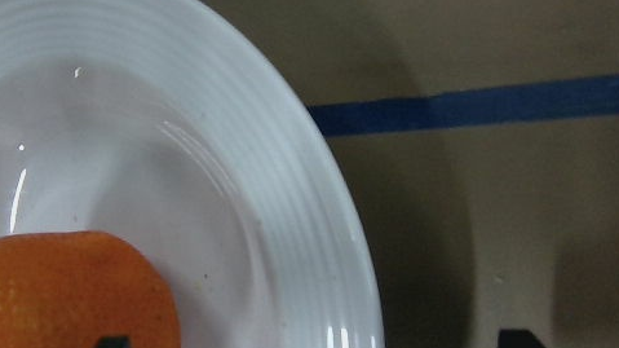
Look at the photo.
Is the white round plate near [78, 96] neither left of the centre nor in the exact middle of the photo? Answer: no
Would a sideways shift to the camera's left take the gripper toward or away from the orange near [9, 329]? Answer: toward
